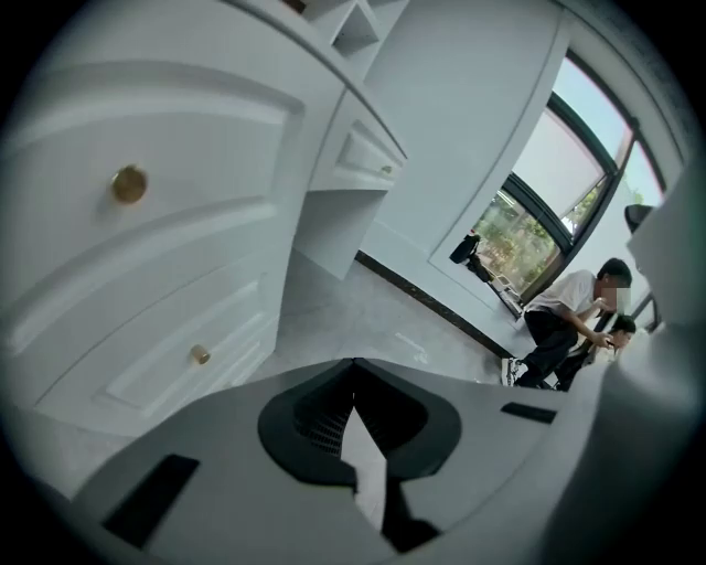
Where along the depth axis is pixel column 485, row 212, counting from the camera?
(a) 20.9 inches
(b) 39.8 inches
b
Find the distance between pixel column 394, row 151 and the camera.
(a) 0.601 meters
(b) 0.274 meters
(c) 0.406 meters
c
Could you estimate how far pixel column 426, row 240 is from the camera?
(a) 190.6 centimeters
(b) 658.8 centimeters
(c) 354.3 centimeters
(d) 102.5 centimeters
d
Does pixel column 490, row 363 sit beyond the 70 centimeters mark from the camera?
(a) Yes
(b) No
a
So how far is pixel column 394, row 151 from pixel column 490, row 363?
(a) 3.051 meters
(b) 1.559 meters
b
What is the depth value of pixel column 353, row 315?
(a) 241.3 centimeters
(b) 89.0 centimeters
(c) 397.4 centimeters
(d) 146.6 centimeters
b
